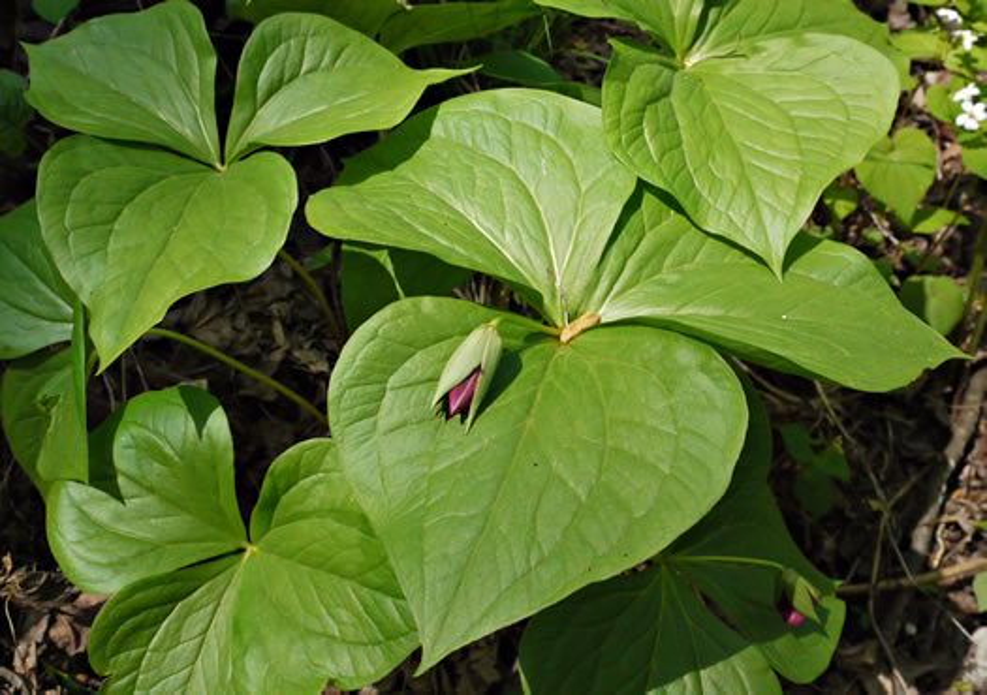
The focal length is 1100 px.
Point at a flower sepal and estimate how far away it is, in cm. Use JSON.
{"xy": [469, 372], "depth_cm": 32.9}
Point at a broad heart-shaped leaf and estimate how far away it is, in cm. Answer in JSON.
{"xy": [529, 459], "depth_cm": 32.4}
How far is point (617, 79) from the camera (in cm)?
39.5
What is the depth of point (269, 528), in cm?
39.3
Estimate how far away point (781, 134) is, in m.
0.396
